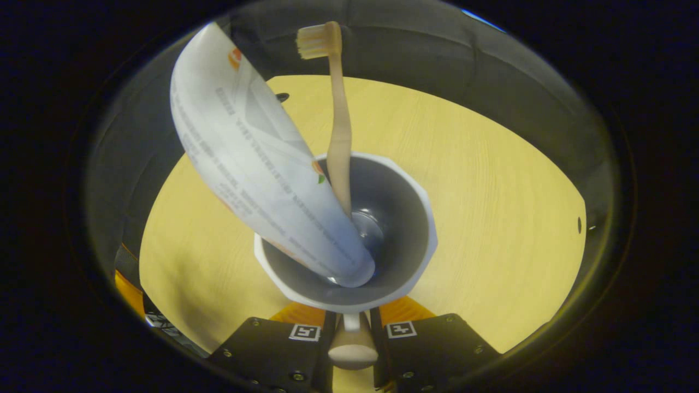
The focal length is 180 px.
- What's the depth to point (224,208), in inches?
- 7 in
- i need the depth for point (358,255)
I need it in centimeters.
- 8 cm
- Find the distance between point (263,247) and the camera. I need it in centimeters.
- 7 cm
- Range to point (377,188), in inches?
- 4 in
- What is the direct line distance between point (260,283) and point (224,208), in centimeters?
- 11 cm
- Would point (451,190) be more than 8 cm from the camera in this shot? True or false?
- True
